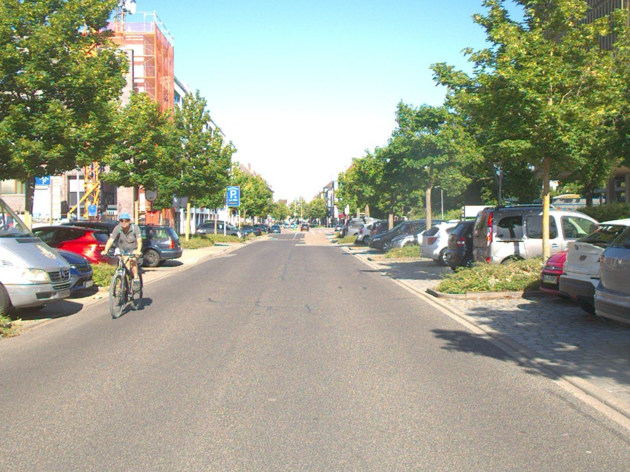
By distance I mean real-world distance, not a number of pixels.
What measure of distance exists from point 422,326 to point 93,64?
11860mm

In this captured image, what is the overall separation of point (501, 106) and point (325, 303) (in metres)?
5.83

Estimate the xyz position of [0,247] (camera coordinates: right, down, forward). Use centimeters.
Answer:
(-506, 18, 1123)

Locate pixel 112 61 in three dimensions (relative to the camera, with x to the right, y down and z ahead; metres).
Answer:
(-5.44, -4.49, 18.72)

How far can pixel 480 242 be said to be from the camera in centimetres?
1752

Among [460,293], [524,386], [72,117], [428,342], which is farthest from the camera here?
[72,117]

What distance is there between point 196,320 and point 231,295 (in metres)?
3.79

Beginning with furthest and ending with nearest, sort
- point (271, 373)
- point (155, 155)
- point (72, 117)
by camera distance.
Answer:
point (155, 155) > point (72, 117) > point (271, 373)

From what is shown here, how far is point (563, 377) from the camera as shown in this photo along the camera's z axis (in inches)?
272

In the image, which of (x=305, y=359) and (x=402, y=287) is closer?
(x=305, y=359)

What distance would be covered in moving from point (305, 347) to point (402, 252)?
2051 cm

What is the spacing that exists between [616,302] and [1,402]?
6437 millimetres

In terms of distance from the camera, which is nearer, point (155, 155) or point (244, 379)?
point (244, 379)

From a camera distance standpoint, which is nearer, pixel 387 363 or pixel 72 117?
pixel 387 363

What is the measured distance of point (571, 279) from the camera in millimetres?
10500

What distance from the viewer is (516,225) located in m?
16.8

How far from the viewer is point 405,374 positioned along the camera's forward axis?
22.5ft

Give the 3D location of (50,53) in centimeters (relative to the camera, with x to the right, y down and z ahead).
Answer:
(-601, -396, 1579)

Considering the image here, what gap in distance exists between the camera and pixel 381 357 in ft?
25.5

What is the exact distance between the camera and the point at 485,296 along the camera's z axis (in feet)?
45.4

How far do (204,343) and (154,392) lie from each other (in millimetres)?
2585

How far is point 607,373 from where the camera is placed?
6.89m

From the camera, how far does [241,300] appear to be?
1377 centimetres
